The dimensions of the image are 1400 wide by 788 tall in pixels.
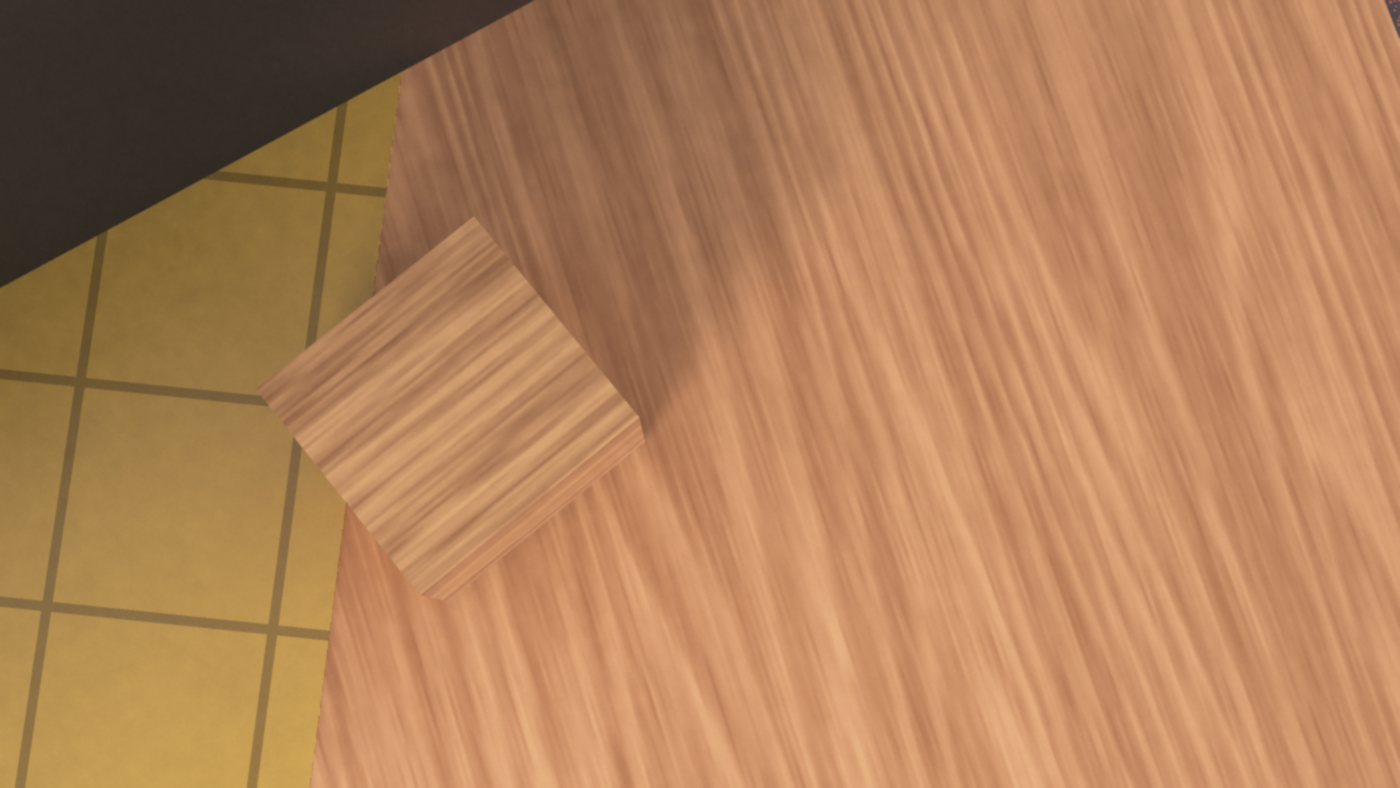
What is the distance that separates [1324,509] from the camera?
1.216 feet

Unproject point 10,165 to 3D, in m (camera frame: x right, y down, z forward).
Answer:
(-0.119, -0.039, 0.326)

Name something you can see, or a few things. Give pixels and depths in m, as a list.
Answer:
- block [454,413]: 0.334 m

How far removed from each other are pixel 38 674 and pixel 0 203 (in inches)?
3.64

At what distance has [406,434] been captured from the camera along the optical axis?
1.093 ft

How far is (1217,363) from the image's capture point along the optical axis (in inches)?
14.75

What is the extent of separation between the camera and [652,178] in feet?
1.245

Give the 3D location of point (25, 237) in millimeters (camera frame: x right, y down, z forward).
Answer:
(-128, -30, 359)

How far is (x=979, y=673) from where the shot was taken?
36.6cm

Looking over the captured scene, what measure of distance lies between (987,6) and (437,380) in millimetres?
139

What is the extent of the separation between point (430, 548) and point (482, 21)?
113 mm

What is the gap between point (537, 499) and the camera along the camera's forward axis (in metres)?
0.331

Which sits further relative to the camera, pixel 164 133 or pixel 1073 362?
pixel 1073 362

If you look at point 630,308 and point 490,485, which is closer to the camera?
point 490,485

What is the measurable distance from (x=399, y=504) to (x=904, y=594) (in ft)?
0.333

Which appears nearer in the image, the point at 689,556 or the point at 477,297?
the point at 477,297

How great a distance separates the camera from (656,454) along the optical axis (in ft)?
1.220

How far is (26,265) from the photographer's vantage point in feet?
1.221
